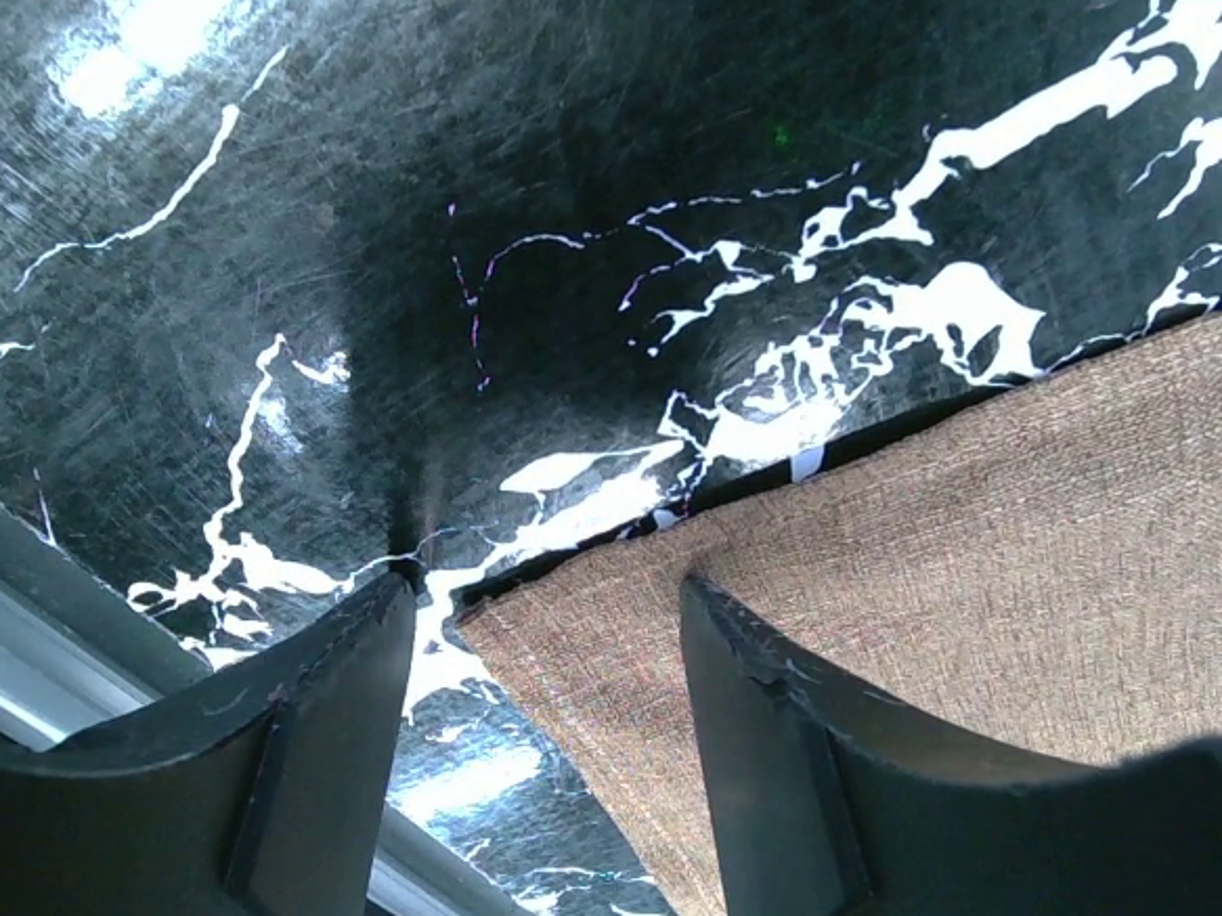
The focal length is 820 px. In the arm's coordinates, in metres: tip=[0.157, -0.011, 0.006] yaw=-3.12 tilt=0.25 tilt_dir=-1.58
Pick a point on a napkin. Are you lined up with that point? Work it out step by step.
Napkin: pixel (969, 527)
Where the gripper would land: (543, 592)
Gap right in the image ≈ 0.073 m
Gap up in the image ≈ 0.016 m
Image right, in the arm's axes = (cos(yaw), sin(yaw)) = (cos(-3.12), sin(-3.12)) = (-1.000, -0.022)
Image up, in the arm's axes = (-sin(yaw), cos(yaw)) = (0.022, -1.000)
Move = gap right · image right + gap up · image up = 0.073 · (-1.000, -0.022) + 0.016 · (0.022, -1.000) = (-0.073, -0.018) m
Target = tip + move = (0.157, -0.011) + (-0.073, -0.018) = (0.084, -0.029) m
Distance to move = √((-0.073)² + (-0.018)²) = 0.075 m
Lined up (within 0.02 m)? 0.075 ≥ 0.02, so no
